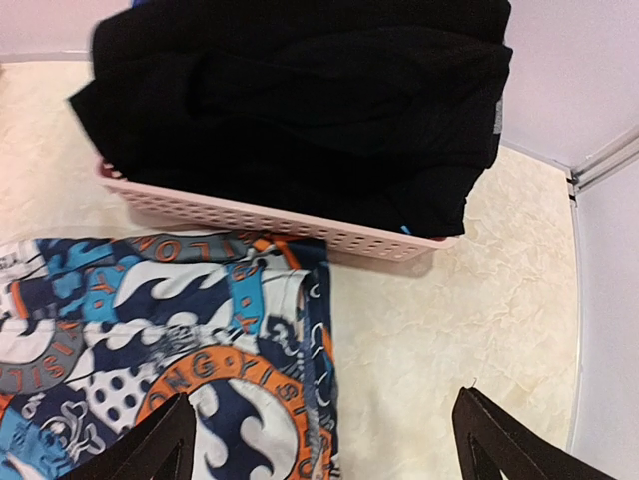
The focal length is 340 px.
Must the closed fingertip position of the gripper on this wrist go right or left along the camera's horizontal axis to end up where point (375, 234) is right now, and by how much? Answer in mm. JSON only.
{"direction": "right", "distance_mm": 37}

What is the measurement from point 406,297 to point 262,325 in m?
0.140

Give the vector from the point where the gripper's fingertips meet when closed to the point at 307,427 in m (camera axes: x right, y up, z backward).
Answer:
(-0.013, -0.097, -0.150)

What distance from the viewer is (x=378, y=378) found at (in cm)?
28.7

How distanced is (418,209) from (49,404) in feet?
1.166

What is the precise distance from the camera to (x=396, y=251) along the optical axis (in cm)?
28.4

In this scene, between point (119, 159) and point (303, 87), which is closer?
point (303, 87)

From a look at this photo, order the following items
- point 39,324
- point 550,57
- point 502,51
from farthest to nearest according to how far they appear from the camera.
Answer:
point 550,57 → point 39,324 → point 502,51

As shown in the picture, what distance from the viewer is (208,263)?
26.4 cm

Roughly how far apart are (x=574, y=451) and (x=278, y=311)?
0.442 meters

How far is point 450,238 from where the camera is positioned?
0.245 meters

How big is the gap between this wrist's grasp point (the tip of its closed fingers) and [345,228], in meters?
0.155

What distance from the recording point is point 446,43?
18.0cm

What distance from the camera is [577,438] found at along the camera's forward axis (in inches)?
12.29

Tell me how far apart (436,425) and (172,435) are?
0.928ft

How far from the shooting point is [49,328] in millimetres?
217

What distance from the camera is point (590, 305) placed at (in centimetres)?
37.6

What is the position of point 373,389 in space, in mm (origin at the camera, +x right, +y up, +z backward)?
(47, -135, -283)

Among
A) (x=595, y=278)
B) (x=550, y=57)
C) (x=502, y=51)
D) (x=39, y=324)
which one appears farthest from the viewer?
(x=595, y=278)

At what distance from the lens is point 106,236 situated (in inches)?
11.14

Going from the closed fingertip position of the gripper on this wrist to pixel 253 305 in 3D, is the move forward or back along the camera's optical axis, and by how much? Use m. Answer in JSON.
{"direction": "forward", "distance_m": 0.166}

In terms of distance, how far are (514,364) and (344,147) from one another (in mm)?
287

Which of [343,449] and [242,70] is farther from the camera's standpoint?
[343,449]

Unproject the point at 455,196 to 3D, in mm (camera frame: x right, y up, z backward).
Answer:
(101, 32, -242)

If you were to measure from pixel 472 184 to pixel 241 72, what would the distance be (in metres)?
0.185

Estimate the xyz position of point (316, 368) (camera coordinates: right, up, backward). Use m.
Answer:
(-0.004, -0.104, -0.260)
